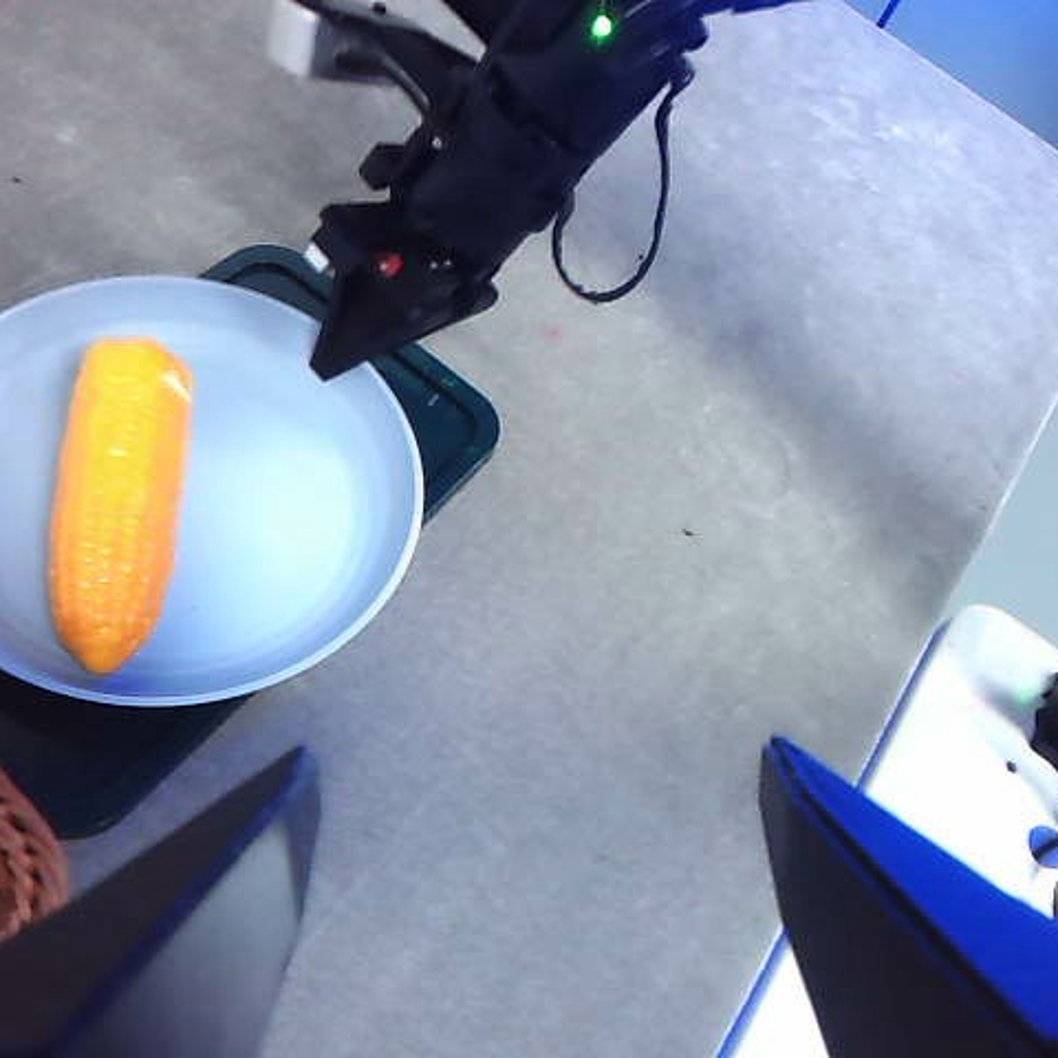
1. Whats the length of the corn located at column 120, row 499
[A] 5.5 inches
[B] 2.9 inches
A
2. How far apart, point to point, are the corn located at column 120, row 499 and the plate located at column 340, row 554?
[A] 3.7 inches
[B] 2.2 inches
A
